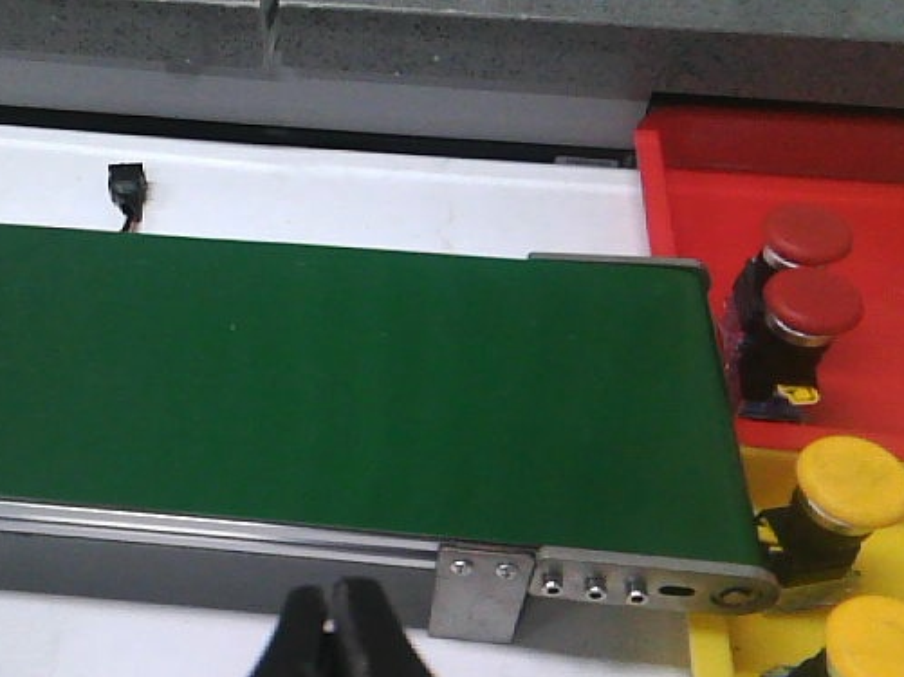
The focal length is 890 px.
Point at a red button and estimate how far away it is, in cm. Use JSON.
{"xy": [805, 233], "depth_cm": 38.8}
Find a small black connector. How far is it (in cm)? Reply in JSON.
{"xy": [127, 177], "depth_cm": 52.4}
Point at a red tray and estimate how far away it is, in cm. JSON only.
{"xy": [717, 165], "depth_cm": 53.3}
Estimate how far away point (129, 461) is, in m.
0.329
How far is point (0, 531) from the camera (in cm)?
33.1
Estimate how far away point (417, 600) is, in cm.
33.8
